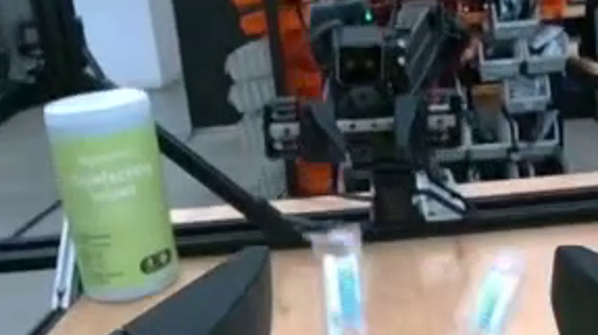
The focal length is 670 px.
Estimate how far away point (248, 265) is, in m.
0.10
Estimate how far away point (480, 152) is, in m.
2.39
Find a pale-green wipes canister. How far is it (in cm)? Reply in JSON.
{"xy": [101, 123], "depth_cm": 65.6}
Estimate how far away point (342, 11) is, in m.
0.65
